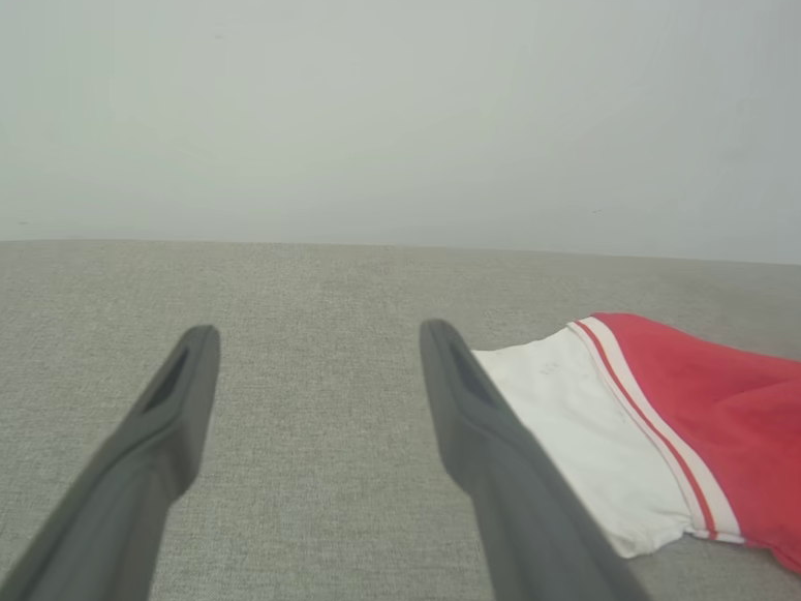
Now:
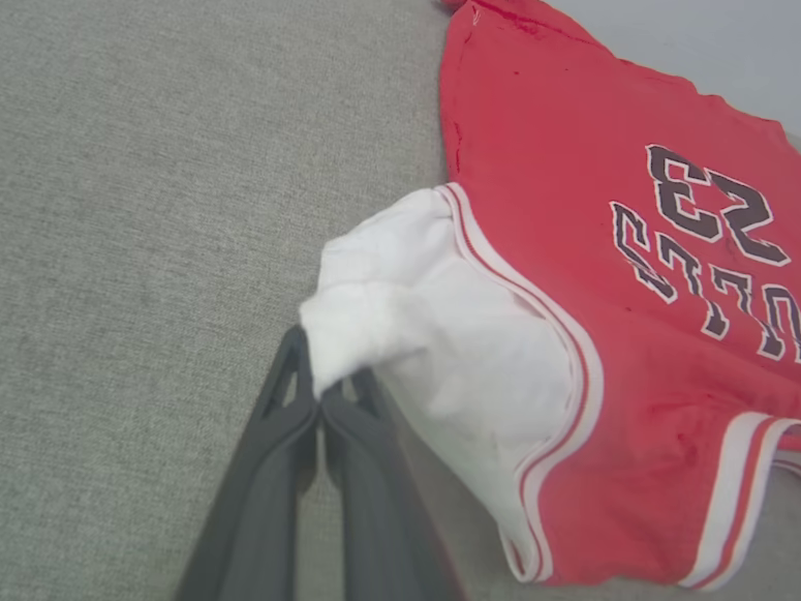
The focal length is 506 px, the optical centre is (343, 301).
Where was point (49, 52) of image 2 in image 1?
out of view
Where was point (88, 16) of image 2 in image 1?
[36, 406]
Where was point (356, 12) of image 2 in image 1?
[287, 311]
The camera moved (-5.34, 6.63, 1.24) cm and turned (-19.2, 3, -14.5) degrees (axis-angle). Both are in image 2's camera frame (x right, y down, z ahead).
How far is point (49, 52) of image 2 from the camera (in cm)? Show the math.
Same point in image 1: out of view, so can't triangulate
Depth by eye ~ 23.2 cm
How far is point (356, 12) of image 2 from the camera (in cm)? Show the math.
Same point in image 1: (287, 311)
Lens distortion: small
With the camera's turn undone = (287, 311) rotated by (19.2, -3, 14.5) degrees = (278, 118)
Disparity in y = 118 - 12 = 106 px
Pixels from centre = 118 - 301 = -183 px
Depth = (focal length * move down - pixels from centre * move ahead) / disparity = (506 * 6.63 - (-183) * 1.24) / 106 = (3354.78 - (-226.92)) / 106 = 3581.7 / 106 = 33.8 cm
